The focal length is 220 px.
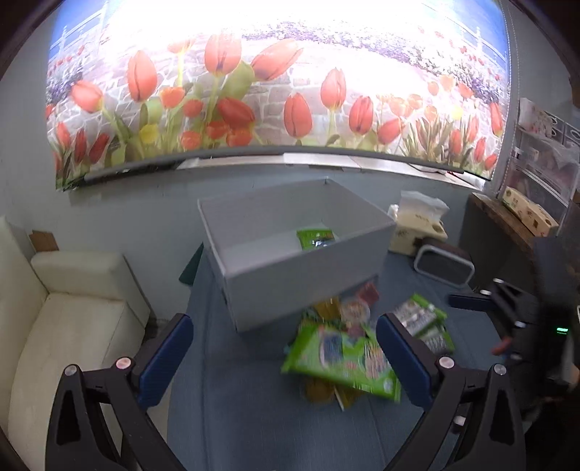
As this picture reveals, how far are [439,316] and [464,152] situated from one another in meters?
0.53

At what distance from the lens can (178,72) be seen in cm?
31.5

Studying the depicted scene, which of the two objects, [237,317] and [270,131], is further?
[270,131]

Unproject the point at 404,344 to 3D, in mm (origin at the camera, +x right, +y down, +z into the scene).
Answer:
(50, 40, 79)

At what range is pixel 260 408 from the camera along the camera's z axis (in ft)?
0.72

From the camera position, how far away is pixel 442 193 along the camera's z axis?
58.2 cm

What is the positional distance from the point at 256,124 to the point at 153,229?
42.9 cm

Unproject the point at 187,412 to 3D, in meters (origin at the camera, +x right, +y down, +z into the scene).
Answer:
(-0.123, 0.201, 0.202)

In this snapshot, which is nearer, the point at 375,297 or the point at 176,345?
the point at 176,345

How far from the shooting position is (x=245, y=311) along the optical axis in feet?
0.91

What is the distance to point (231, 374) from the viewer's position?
25.2 cm

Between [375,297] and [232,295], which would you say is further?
[375,297]

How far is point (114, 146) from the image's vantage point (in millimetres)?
371

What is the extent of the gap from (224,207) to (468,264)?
49.8cm

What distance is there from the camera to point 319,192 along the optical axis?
48.3 centimetres

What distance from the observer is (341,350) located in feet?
0.81

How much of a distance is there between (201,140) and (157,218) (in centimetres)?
28.3
